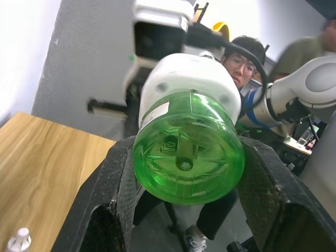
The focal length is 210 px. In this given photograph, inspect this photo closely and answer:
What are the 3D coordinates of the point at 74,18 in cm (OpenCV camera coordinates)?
(-27.7, -31.5, 61.6)

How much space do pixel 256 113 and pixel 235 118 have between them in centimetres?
23.4

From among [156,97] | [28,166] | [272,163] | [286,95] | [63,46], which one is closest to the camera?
[272,163]

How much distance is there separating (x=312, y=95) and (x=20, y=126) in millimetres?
578

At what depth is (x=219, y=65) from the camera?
5.29 inches

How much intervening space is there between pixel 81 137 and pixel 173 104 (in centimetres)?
52.9

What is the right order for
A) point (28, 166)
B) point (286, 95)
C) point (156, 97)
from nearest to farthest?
point (156, 97) → point (286, 95) → point (28, 166)

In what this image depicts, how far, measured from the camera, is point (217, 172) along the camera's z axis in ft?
0.269

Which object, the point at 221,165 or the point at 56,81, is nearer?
the point at 221,165

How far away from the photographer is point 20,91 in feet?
1.770

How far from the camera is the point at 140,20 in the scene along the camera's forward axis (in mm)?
155

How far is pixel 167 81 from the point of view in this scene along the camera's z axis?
108mm

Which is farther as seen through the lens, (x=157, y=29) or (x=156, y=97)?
(x=157, y=29)

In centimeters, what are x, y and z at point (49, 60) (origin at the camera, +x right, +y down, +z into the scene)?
(-37.6, -20.6, 66.5)

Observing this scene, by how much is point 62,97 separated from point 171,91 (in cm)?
73.8

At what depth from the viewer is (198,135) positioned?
75 millimetres

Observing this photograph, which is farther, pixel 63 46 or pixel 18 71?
pixel 63 46

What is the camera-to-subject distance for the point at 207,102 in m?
0.087

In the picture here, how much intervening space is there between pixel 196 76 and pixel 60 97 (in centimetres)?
74.9

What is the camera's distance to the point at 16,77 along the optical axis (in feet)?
1.564

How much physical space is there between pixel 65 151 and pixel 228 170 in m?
0.481

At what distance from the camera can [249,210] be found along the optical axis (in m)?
0.077

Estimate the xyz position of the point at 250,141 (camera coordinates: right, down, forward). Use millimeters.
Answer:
(33, 7, 82)
